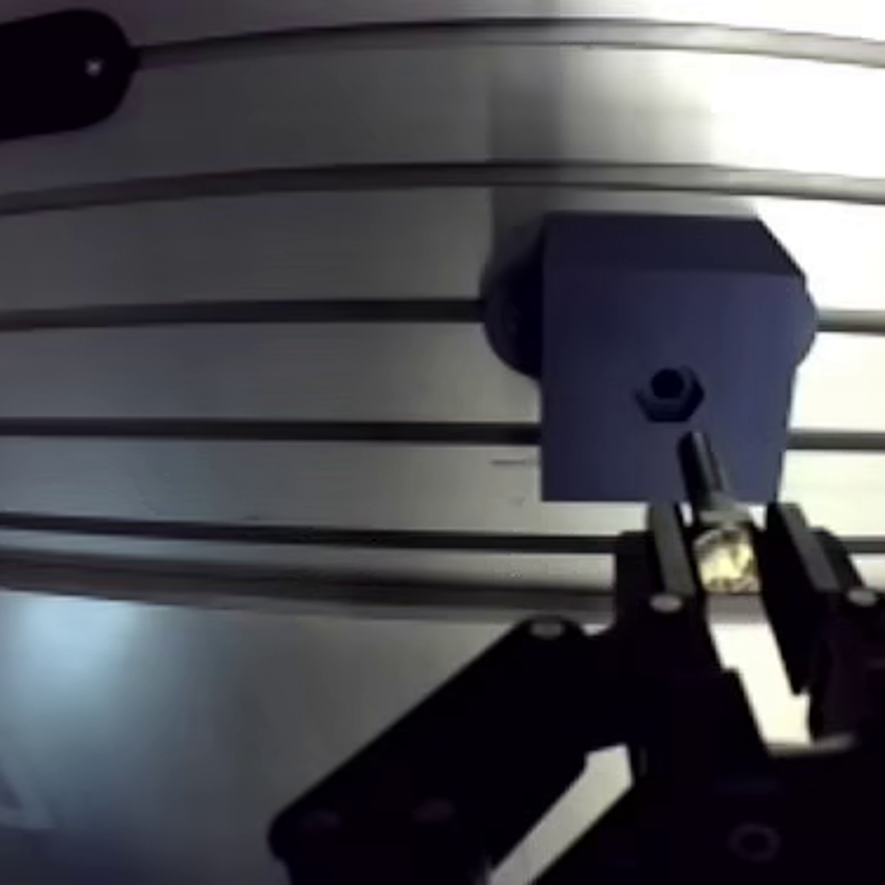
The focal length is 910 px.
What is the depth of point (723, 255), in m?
0.260
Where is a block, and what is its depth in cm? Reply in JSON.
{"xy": [667, 354], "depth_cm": 25.4}
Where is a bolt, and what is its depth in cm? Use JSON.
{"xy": [702, 478], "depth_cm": 19.2}
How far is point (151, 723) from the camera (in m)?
0.413
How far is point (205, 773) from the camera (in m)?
0.429
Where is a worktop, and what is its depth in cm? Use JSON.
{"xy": [163, 257], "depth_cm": 31.2}
